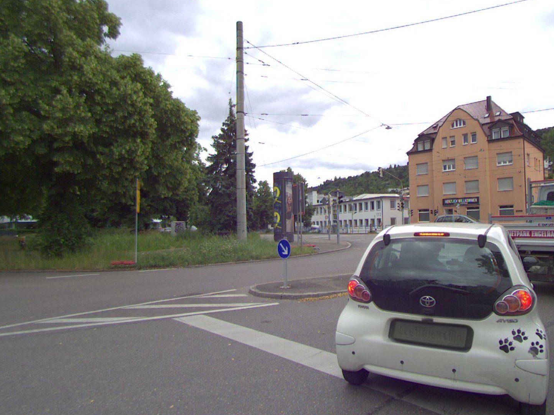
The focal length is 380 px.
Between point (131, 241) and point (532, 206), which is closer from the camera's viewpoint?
point (532, 206)

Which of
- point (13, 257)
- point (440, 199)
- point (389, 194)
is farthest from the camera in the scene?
point (389, 194)

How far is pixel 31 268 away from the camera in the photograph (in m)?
15.2

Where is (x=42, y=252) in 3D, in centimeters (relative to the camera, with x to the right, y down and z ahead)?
(-994, 185, 1667)

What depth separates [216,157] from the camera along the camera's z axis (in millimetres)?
31484

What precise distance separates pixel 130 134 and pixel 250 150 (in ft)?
58.0

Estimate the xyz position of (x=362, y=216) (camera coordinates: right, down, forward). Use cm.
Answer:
(1746, 177, 7575)

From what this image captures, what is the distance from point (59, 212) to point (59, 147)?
2.91m

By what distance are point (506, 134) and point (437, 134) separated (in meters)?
9.15

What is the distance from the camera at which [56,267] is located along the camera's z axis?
15.3m

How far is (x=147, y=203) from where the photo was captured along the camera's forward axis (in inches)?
1379

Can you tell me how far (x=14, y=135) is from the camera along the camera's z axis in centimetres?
1414

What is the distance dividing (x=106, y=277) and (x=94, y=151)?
7140mm

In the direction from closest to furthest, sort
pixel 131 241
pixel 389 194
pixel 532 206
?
pixel 532 206 → pixel 131 241 → pixel 389 194

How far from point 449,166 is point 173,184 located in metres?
43.8

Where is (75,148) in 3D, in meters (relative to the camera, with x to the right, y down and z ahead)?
(-7.99, -2.26, 15.58)

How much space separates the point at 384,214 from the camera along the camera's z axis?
70.1m

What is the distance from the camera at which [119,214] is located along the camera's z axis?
3694cm

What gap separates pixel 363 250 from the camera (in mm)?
3337

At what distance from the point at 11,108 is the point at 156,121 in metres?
5.92

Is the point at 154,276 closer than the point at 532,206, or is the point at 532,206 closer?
the point at 532,206

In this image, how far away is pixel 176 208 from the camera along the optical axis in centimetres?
3916

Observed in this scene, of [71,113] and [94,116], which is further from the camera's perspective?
[94,116]
